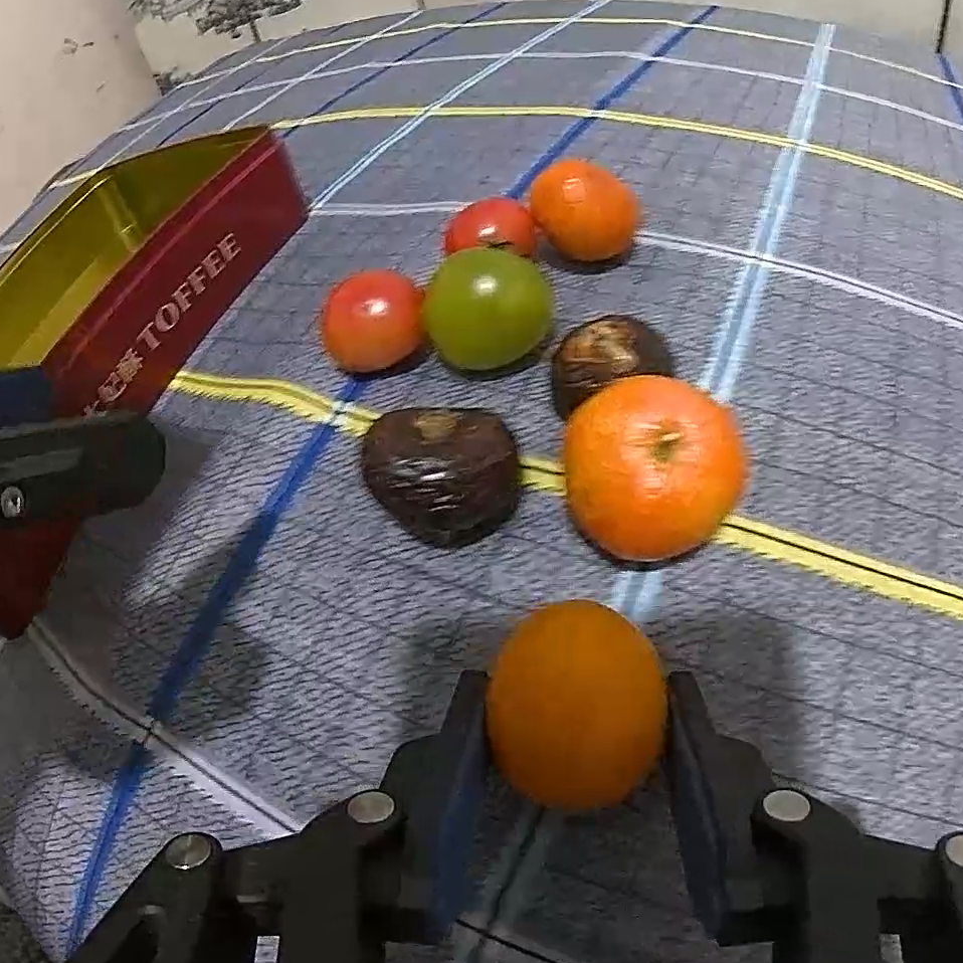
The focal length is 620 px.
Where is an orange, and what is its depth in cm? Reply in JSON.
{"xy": [576, 709], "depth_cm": 9.7}
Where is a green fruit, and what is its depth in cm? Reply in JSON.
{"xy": [487, 310], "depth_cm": 15.7}
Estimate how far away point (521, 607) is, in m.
0.142
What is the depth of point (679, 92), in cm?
27.9
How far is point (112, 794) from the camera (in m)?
0.123
